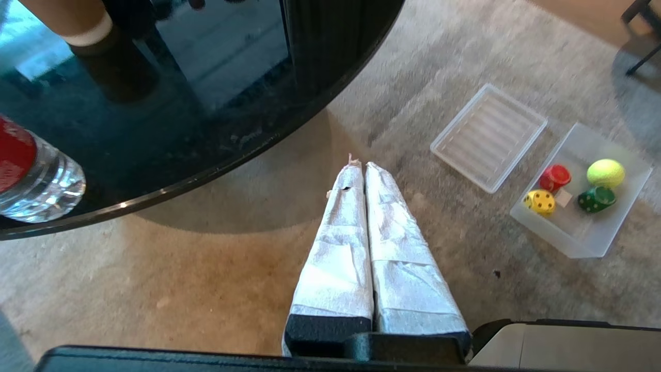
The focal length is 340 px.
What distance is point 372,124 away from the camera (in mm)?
854

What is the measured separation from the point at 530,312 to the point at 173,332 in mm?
733

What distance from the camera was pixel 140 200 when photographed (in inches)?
12.02

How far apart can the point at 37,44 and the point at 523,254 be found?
0.89 metres

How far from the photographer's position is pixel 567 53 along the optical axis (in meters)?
0.94

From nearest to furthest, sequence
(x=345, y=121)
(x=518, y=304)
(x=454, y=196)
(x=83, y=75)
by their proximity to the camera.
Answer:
(x=83, y=75) < (x=518, y=304) < (x=454, y=196) < (x=345, y=121)

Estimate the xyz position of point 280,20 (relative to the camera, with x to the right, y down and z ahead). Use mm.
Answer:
(-56, -199, 385)

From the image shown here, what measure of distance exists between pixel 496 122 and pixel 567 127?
183 mm

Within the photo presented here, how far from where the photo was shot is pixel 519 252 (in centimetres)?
72.9

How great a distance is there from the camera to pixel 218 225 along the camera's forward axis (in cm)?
75.8

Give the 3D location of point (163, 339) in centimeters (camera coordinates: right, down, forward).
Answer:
(-33.5, 29.6, 67.5)

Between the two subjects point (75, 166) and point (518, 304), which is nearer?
point (75, 166)

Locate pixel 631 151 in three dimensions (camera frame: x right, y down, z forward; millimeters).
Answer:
(756, -103, 823)

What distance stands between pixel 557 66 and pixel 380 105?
1.718 ft

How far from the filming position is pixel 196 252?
736 millimetres

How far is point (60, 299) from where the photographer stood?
0.70m

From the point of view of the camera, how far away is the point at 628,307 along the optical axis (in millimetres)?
683

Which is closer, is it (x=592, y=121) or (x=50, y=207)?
(x=50, y=207)

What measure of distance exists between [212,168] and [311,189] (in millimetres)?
480

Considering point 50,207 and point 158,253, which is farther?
point 158,253

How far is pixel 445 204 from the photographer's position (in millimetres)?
772

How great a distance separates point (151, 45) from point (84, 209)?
0.20 m

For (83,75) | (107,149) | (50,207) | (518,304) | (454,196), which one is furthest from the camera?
(454,196)
